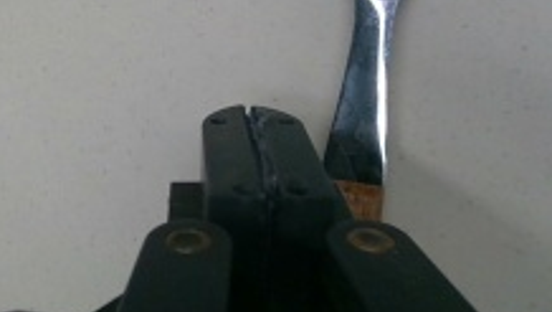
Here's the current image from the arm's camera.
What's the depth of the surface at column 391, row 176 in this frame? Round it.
~0.12 m
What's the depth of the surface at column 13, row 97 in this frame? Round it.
~0.13 m
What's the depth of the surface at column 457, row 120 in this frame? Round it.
~0.12 m
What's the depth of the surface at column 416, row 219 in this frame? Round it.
~0.12 m
